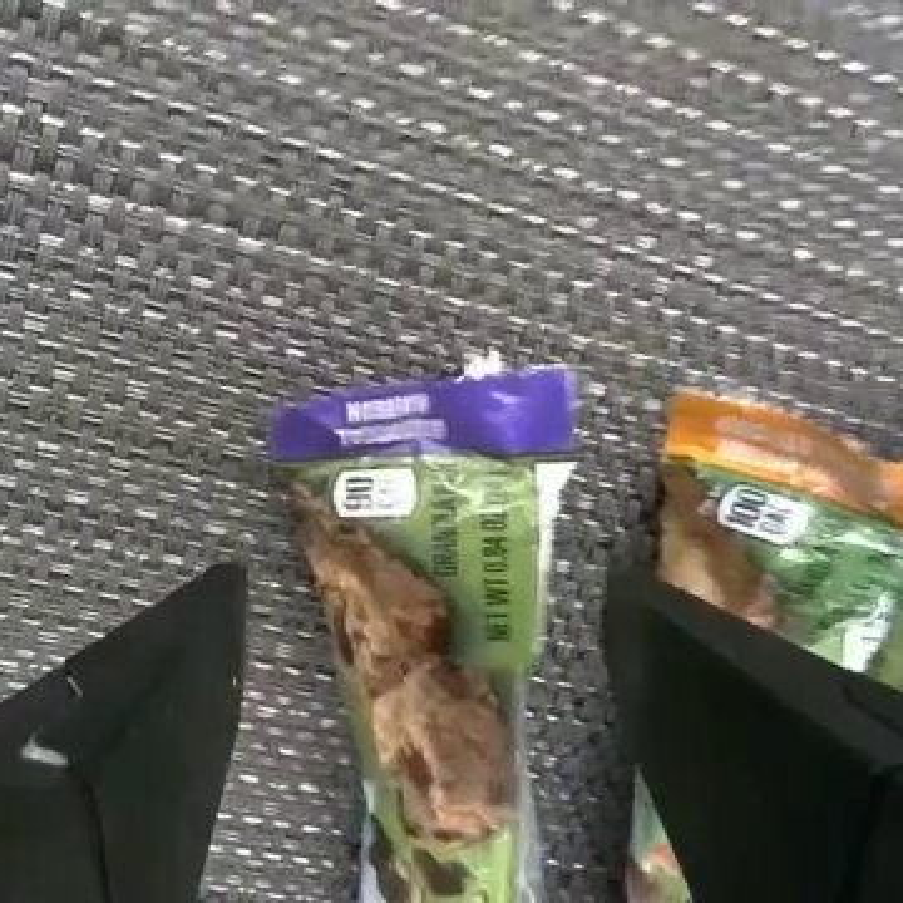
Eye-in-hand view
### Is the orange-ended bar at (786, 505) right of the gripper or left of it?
right

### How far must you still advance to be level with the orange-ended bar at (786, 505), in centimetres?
1.2

